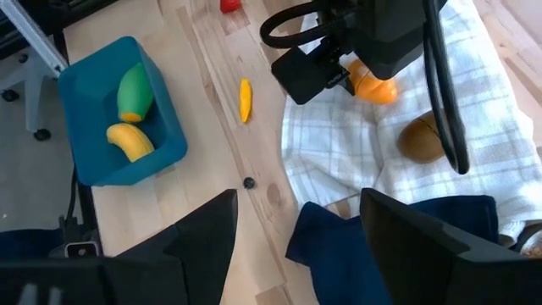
Q1. For pointing straight at the navy cloth at pixel (328, 246), is the needed shift up or down in the camera frame?
A1. down

Q2. Is the banana at pixel (127, 136) beyond where the jaws end up after a 20 centimetres advance along their pointing direction?
A2. yes

Q3. I need to line up with the white cloth at pixel (343, 158). How far sideways? Round it. Spell it out.
A3. right by seven centimetres

